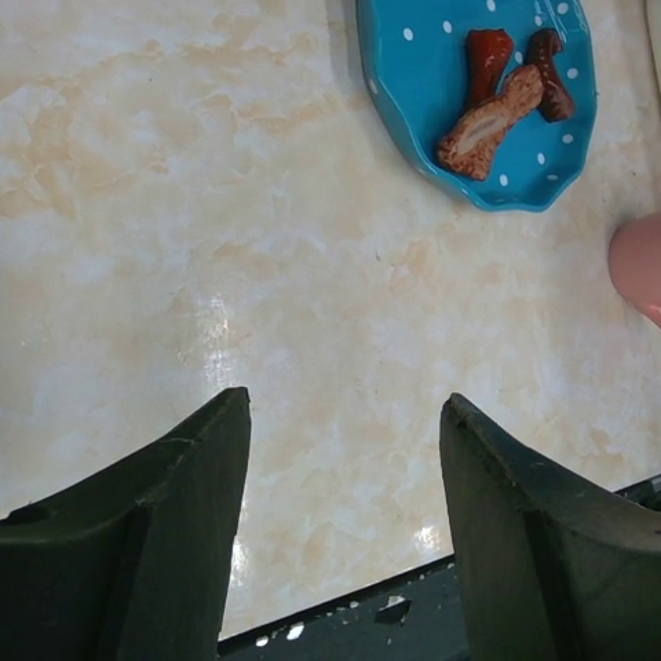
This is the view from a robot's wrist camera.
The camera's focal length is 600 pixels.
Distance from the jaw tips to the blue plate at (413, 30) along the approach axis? 262 millimeters
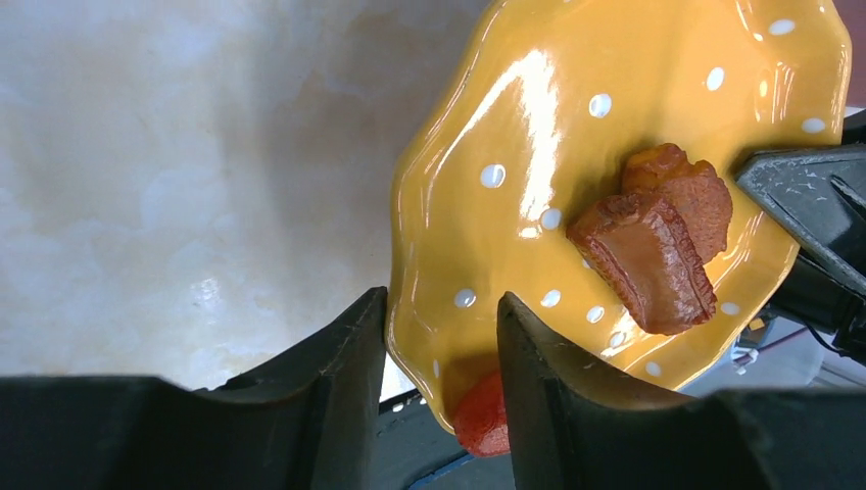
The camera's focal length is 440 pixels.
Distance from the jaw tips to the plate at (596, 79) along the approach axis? 49 millimeters
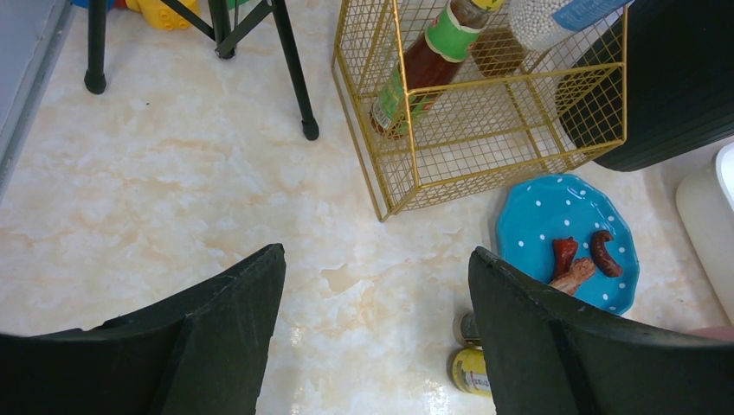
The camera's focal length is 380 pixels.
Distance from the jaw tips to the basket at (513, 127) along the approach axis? 338 millimeters
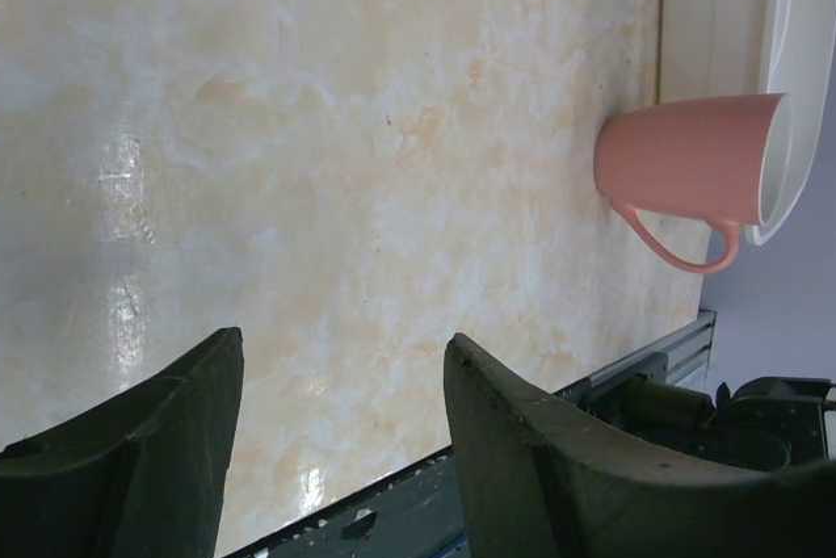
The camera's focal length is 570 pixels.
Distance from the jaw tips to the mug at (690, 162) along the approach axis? 201 millimeters
